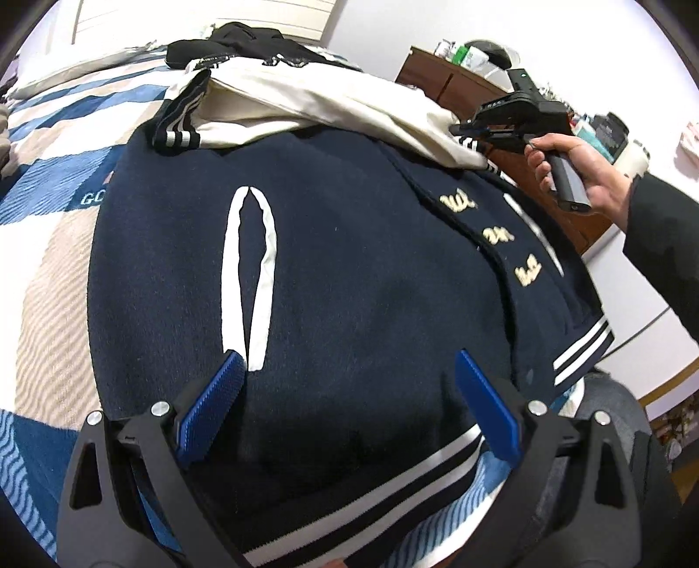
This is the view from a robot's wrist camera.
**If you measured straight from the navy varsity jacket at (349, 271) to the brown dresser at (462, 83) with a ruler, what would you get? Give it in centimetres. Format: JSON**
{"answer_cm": 119.8}

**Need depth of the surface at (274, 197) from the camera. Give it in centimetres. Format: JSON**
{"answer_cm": 18.0}

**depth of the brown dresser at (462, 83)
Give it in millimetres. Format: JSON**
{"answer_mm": 834}

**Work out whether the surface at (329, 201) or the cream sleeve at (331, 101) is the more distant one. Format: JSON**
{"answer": "cream sleeve at (331, 101)"}

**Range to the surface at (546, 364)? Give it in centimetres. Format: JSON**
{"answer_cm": 18.3}

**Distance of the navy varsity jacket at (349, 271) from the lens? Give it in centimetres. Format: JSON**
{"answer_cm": 16.0}

